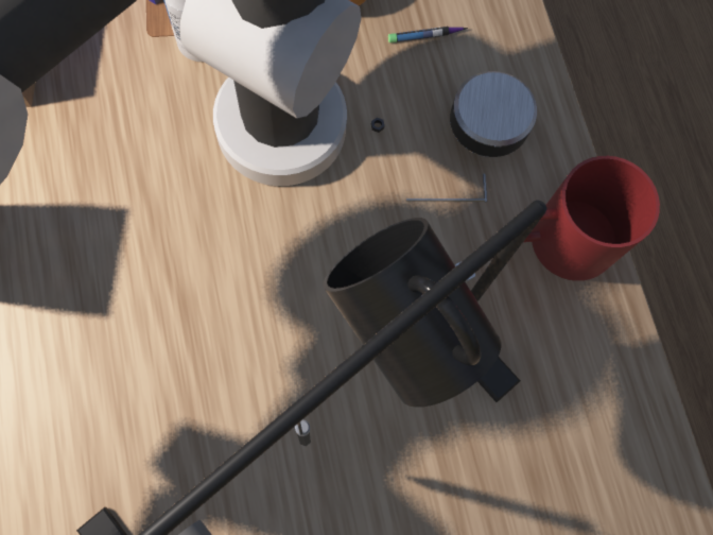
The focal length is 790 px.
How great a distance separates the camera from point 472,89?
0.804 meters

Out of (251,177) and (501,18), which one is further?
(501,18)

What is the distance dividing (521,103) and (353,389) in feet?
1.094

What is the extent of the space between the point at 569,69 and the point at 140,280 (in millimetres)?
1110

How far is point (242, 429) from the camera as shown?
72.9cm

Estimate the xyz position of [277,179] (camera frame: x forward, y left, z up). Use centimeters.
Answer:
(78.3, 7.9, 8.7)

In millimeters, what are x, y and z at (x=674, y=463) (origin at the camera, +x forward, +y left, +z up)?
(738, -296, -182)

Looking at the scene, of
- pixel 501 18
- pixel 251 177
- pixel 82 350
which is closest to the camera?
pixel 82 350

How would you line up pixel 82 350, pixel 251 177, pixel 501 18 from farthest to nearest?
1. pixel 501 18
2. pixel 251 177
3. pixel 82 350

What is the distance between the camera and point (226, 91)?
0.791m

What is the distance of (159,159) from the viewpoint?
804 millimetres

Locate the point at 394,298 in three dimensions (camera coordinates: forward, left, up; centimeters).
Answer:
(49.2, -2.3, -2.0)

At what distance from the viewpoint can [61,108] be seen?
2.677 feet

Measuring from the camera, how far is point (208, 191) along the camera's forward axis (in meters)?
0.796

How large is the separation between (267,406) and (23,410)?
0.225 meters

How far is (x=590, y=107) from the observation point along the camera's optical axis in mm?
1556

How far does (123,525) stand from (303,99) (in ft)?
1.334

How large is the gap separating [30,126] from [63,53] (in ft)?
1.258

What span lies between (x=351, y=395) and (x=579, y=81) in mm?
1063

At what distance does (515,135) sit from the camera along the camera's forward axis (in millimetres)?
791

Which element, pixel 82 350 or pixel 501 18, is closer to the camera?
pixel 82 350

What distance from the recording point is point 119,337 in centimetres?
74.9
